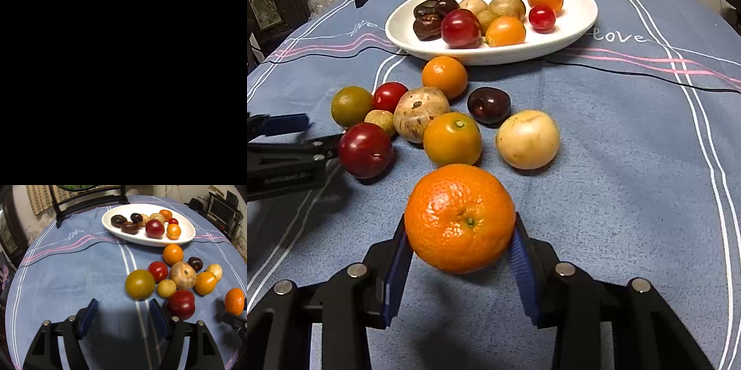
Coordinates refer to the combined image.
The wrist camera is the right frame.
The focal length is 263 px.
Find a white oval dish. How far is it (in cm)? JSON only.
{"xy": [577, 16], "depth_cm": 25.8}
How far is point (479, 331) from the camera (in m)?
0.110
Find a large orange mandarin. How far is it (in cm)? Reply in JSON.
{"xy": [460, 218], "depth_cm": 9.2}
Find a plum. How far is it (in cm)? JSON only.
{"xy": [365, 150], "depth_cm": 16.6}
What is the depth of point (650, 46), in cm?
21.3
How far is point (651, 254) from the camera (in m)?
0.111
